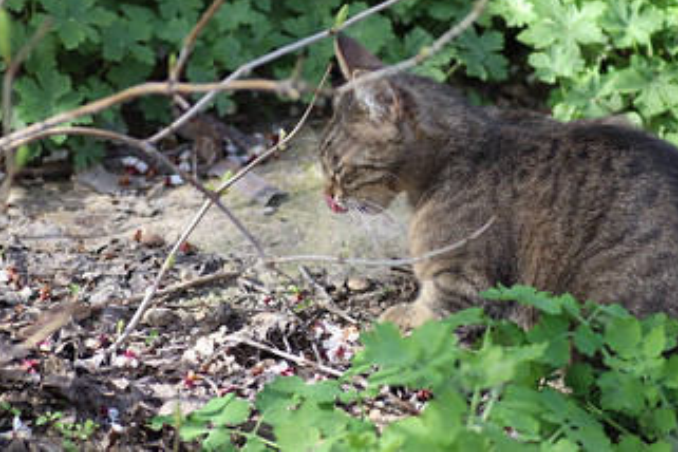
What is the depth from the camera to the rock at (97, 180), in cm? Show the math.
Edge pixels: (76, 172), (120, 192)
Real size parallel to the image plane ≈ 20.0 cm
Size in the image = sqrt((120 - 76)^2 + (192 - 172)^2) = 48 px
Focal length ≈ 1230 px
Distance = focal length * real size / size in the image = 1230 * 20.0 / 48 = 512.5 cm
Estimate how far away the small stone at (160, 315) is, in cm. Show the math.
Edge pixels: (142, 319), (176, 317)
Real size parallel to the image plane ≈ 11.4 cm
Size in the image = sqrt((176 - 142)^2 + (319 - 317)^2) = 34 px
Distance = focal length * real size / size in the image = 1230 * 11.4 / 34 = 412.4 cm
